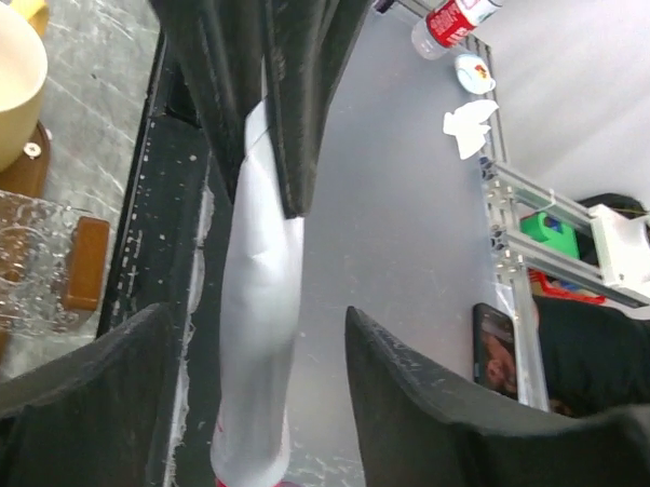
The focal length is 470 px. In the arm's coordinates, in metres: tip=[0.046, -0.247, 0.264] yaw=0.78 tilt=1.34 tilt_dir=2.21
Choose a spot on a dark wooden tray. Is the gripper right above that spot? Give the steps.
Dark wooden tray: pixel (34, 173)
Spot straight below the gripper: (102, 401)
Gap right in the picture ≈ -0.081 m
Gap up in the picture ≈ 0.157 m
Picture right, in the arm's axes = (cos(yaw), sin(yaw)) = (cos(0.78), sin(0.78)) = (0.711, 0.703)
Picture up, in the arm's axes = (-sin(yaw), cos(yaw)) = (-0.703, 0.711)
Move = gap right × picture right + gap up × picture up = -0.081 × (0.711, 0.703) + 0.157 × (-0.703, 0.711) = (-0.168, 0.055) m
Goal = tip + move = (0.046, -0.247) + (-0.168, 0.055) = (-0.122, -0.192) m
Length of the move = √((-0.168)² + 0.055²) = 0.177 m
Lined up (within 0.02 m)? 0.177 ≥ 0.02, so no
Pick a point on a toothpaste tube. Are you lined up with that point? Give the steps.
Toothpaste tube: pixel (257, 270)
Spot straight below the gripper: (102, 401)
Gap right in the picture ≈ -0.020 m (as if seen from straight overhead; perspective puts the point's pixel right of the landing spot)
Gap up in the picture ≈ -0.004 m
Picture right, in the arm's axes = (cos(yaw), sin(yaw)) = (cos(0.78), sin(0.78)) = (0.711, 0.703)
Picture up, in the arm's axes = (-sin(yaw), cos(yaw)) = (-0.703, 0.711)
Move = gap right × picture right + gap up × picture up = -0.020 × (0.711, 0.703) + (-0.004) × (-0.703, 0.711) = (-0.011, -0.017) m
Goal = tip + move = (0.046, -0.247) + (-0.011, -0.017) = (0.035, -0.264) m
Length of the move = √((-0.011)² + (-0.017)²) = 0.02025 m
Lined up (within 0.02 m)? 0.02025 ≥ 0.02, so no
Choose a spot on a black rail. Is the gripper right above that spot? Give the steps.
Black rail: pixel (154, 216)
Spot straight below the gripper: (102, 401)
Gap right in the picture ≈ 0.021 m
Gap up in the picture ≈ 0.162 m
Picture right, in the arm's axes = (cos(yaw), sin(yaw)) = (cos(0.78), sin(0.78)) = (0.711, 0.703)
Picture up, in the arm's axes = (-sin(yaw), cos(yaw)) = (-0.703, 0.711)
Move = gap right × picture right + gap up × picture up = 0.021 × (0.711, 0.703) + 0.162 × (-0.703, 0.711) = (-0.099, 0.130) m
Goal = tip + move = (0.046, -0.247) + (-0.099, 0.130) = (-0.053, -0.117) m
Length of the move = √((-0.099)² + 0.130²) = 0.163 m
Lined up (within 0.02 m)? 0.163 ≥ 0.02, so no
